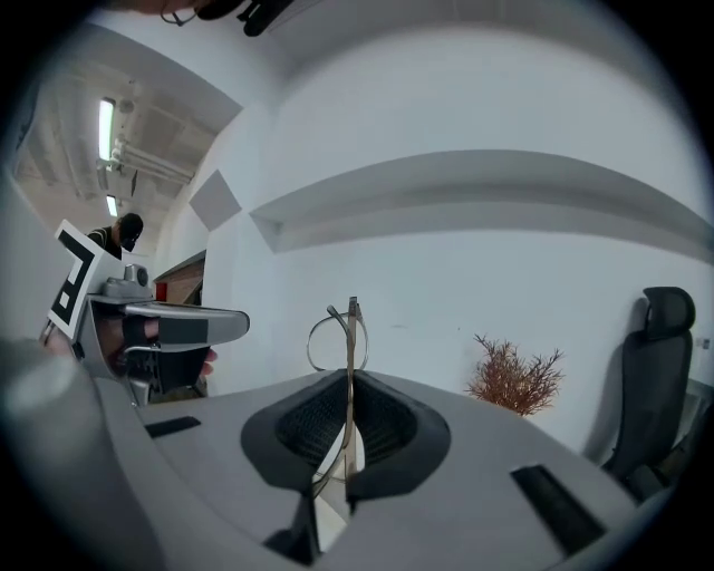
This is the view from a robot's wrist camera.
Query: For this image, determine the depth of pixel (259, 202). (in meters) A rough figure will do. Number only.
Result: 0.59
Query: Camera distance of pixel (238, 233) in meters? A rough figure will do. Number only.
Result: 0.60
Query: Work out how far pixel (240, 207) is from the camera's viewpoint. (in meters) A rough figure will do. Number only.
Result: 0.60
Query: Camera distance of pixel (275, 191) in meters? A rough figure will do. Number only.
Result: 0.55
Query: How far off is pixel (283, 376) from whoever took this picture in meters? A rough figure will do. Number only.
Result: 0.67
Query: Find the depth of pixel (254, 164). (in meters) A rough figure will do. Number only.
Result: 0.62
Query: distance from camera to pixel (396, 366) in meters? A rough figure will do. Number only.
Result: 0.48
